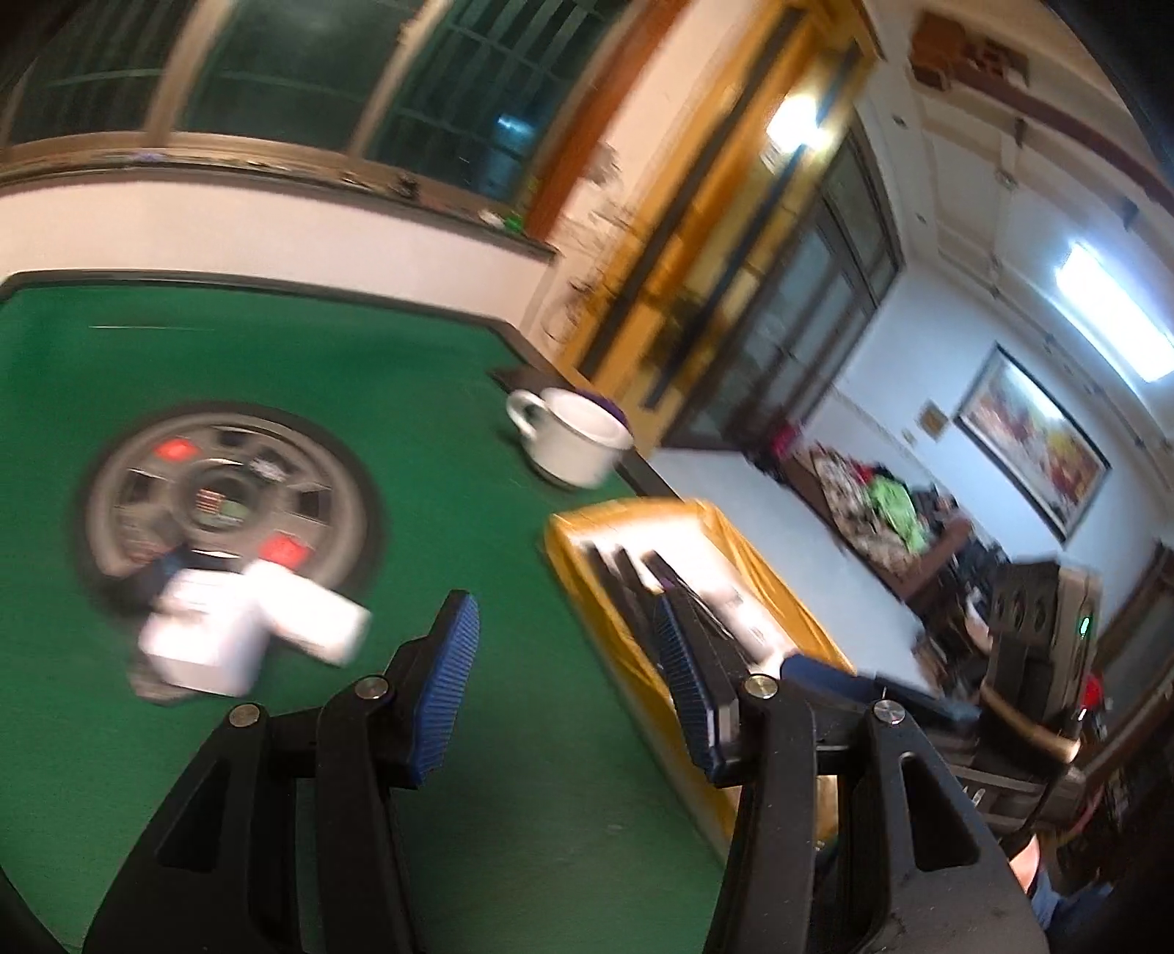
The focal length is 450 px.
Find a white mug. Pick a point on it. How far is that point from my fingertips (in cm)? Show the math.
Where the fingertips would meet: pixel (564, 601), depth ≈ 13.1 cm
White mug: pixel (577, 442), depth ≈ 38.5 cm
Ahead = object depth − fingertip depth = 38.5 − 13.1 = 25.4 cm
Right of the fingertips ≈ 1.1 cm
Down from the fingertips ≈ -6.9 cm
Total distance = √(ahead² + right² + down²) = √(25.4² + 1.1² + (-6.9)²) = 26.3 cm
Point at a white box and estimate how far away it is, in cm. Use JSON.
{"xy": [312, 617], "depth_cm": 17.5}
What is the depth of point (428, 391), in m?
0.454
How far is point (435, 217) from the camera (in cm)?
110.8
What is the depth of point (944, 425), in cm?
308.0
